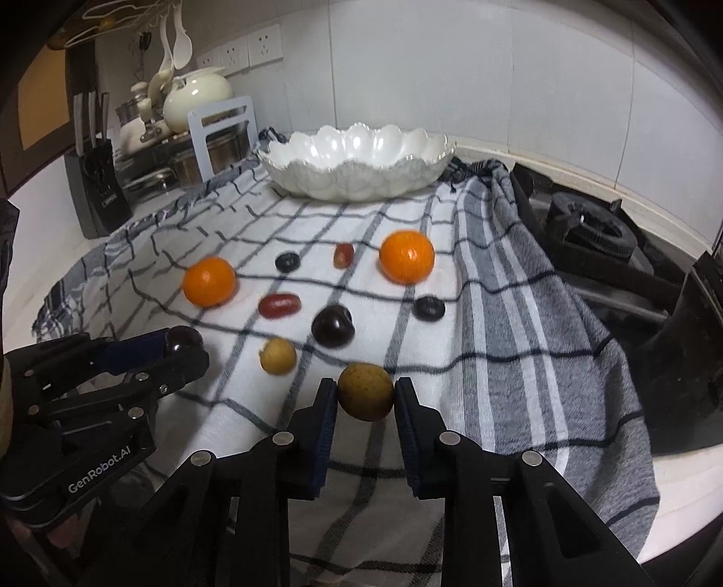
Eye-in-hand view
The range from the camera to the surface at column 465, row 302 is 0.183 m.
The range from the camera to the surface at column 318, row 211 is 0.319 m.
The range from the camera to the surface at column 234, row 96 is 0.450 m.
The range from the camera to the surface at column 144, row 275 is 0.253 m.
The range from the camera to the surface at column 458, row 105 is 0.380 m.
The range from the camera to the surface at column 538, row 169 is 0.397 m.
